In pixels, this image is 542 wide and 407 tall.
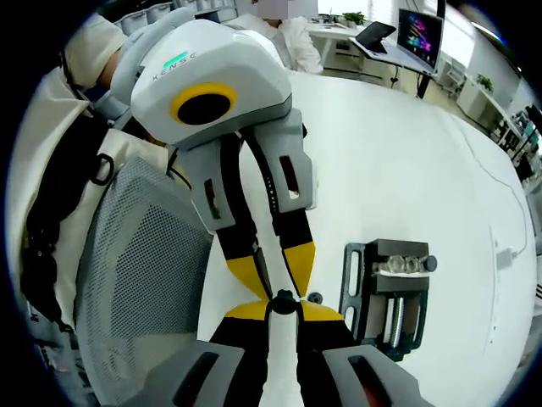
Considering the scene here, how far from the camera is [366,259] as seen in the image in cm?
20.4

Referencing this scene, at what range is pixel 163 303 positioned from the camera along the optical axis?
20.1 cm

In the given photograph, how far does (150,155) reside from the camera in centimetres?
19.3

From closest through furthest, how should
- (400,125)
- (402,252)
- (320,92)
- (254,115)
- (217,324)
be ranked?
(254,115) → (402,252) → (217,324) → (400,125) → (320,92)

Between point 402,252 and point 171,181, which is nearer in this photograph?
point 402,252

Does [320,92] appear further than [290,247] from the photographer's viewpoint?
Yes

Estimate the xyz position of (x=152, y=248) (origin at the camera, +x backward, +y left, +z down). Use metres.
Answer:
(-0.195, 0.172, 0.045)

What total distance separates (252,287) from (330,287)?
12.5 cm

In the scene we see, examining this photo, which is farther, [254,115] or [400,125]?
[400,125]

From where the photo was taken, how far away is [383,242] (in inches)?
7.01

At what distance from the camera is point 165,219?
209 millimetres

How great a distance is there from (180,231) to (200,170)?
16.4 centimetres

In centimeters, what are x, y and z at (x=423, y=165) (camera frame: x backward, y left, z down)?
(-26.3, -28.9, -10.0)

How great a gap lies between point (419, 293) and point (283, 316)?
0.182m

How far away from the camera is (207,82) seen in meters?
0.046

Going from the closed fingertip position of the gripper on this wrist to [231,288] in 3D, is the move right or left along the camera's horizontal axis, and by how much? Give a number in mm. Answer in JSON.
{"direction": "left", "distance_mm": 67}

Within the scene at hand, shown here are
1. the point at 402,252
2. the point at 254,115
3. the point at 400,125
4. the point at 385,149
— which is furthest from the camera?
the point at 400,125

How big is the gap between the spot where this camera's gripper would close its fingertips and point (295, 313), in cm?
9.5

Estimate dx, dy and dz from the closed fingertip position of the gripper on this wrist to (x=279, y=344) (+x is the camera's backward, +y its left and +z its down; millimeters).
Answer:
(-58, 5, 100)

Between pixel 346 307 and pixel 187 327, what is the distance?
25.4 cm

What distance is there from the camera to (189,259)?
24.4cm

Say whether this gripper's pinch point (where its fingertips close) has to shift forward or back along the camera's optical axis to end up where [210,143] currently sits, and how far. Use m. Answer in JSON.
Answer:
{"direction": "back", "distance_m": 0.025}

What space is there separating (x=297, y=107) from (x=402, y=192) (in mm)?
284

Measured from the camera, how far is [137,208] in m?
0.172

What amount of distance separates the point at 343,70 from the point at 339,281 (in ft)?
9.636

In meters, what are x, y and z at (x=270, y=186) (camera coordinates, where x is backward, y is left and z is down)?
(-0.109, 0.005, -0.017)

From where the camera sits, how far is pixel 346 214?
24.2 cm
